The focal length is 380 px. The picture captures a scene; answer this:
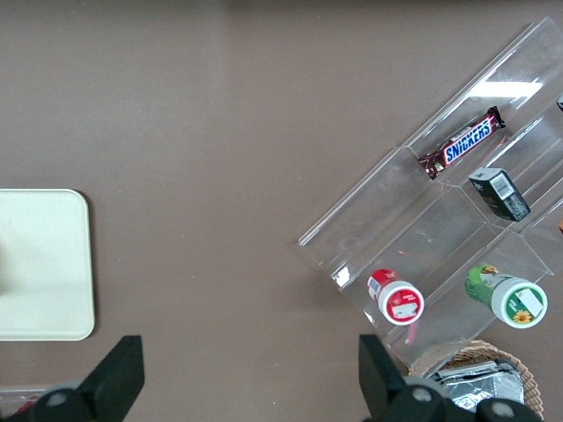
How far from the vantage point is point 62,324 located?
0.648m

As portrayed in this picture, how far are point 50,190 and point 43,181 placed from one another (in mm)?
18

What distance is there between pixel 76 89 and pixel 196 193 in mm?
248

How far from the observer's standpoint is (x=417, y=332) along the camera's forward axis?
60.4cm

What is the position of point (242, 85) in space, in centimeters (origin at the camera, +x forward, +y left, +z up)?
(59.7, 6.2, 19.9)

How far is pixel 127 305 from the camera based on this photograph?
0.643 m

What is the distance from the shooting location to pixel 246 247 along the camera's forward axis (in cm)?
62.8

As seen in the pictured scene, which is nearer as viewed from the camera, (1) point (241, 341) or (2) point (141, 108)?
(2) point (141, 108)

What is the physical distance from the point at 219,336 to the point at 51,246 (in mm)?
317

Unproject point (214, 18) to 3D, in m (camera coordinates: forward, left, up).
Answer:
(0.583, 0.103, 0.297)

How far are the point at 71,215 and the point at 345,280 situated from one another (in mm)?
461

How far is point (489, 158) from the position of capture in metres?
0.553

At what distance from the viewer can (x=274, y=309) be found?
639mm

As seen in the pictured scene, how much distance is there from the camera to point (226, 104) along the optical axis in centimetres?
60.1

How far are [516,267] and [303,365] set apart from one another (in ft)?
1.223

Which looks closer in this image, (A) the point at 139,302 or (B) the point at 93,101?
(B) the point at 93,101

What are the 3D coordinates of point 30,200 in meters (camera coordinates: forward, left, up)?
(0.621, 0.411, 0.016)

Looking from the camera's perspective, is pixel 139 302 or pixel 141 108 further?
pixel 139 302

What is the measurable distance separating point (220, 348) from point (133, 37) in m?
0.526

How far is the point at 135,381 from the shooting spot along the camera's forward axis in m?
0.133

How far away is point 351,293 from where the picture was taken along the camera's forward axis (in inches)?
24.73
